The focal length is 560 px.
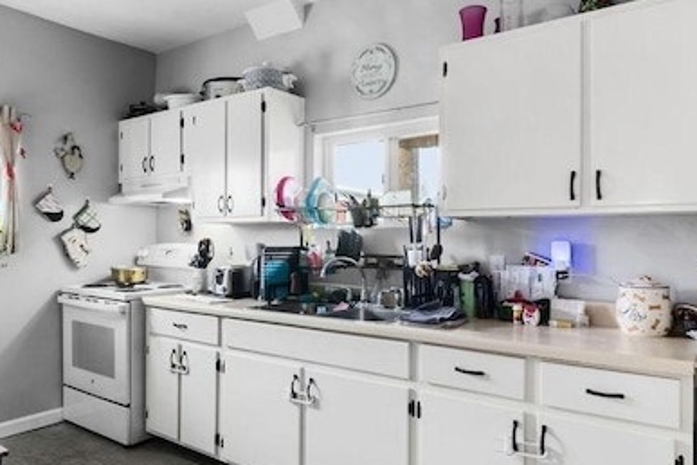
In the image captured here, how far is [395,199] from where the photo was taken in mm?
3009

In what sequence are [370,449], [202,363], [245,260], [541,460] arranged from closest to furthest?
[541,460] < [370,449] < [202,363] < [245,260]

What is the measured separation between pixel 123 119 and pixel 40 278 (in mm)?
1295

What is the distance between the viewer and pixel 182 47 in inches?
167

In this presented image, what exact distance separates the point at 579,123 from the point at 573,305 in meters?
0.76

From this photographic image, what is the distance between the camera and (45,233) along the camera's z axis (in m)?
3.72

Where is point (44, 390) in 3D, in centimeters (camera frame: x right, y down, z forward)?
(-207, 108, 366)

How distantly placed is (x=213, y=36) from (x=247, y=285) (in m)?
1.86

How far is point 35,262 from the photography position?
3653mm

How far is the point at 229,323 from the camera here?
9.31ft

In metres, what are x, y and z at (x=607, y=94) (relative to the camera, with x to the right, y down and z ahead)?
(0.96, -0.50, 2.17)

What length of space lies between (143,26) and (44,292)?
6.31ft

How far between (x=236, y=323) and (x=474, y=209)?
129 centimetres

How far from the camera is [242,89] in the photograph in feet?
11.6

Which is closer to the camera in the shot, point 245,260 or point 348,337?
point 348,337

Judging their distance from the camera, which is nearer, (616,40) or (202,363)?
(616,40)

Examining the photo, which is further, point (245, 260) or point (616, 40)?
point (245, 260)

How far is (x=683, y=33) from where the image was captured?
6.69ft

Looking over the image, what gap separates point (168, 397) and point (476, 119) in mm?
2237

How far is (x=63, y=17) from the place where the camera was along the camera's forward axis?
12.3 feet

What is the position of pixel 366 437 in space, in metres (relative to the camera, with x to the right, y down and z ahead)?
(0.08, 0.87, 2.31)

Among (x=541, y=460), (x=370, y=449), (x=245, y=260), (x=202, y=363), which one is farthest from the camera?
(x=245, y=260)

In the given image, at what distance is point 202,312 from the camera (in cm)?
295
